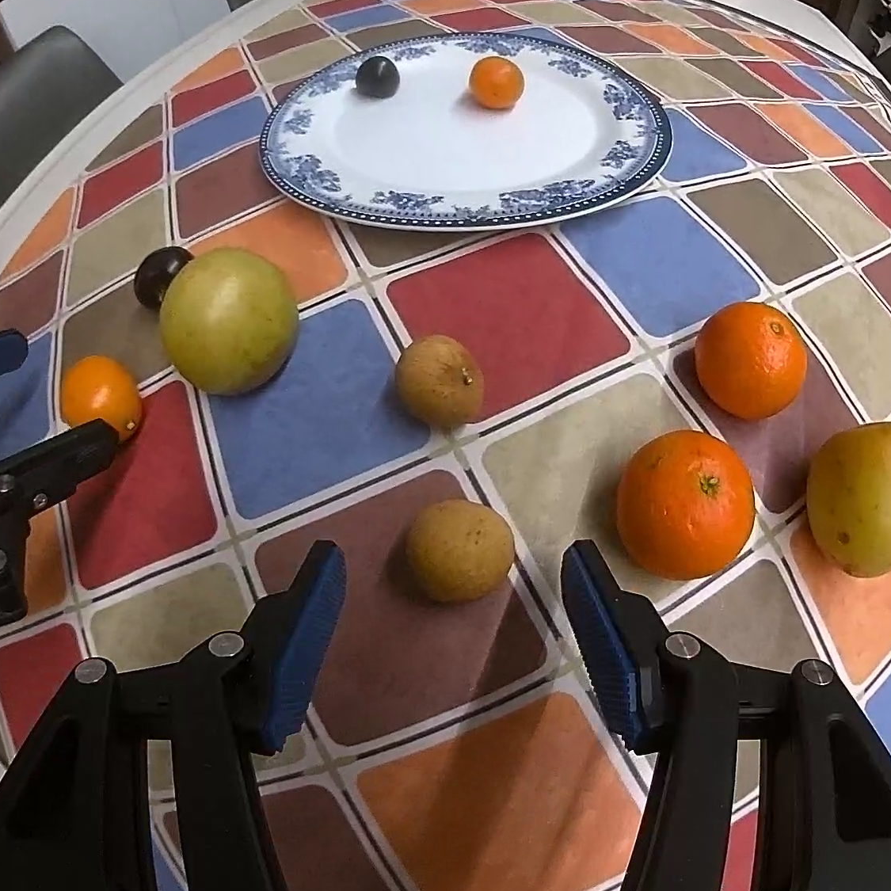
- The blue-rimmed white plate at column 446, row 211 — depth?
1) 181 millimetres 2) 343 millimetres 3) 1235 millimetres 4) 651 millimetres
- 1
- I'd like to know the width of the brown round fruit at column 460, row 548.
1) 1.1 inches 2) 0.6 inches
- 1
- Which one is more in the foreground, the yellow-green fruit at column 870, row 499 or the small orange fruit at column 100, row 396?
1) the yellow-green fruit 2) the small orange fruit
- 1
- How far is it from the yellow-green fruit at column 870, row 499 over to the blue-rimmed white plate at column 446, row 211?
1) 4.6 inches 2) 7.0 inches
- 2
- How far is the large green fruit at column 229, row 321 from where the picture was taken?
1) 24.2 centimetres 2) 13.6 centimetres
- 2
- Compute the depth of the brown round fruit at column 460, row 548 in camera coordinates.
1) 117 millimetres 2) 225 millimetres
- 1
